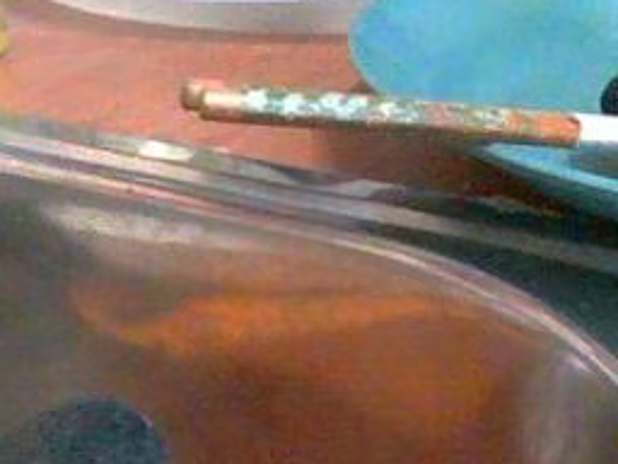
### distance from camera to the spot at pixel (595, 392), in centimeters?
About 20.9 centimeters.

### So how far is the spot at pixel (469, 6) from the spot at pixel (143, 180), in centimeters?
About 13.2 centimeters.

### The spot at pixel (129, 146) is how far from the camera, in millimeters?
About 315 millimeters.

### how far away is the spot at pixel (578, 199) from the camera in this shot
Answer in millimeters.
About 223 millimeters.

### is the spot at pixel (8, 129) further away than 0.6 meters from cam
No.

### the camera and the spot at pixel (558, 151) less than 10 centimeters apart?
No.

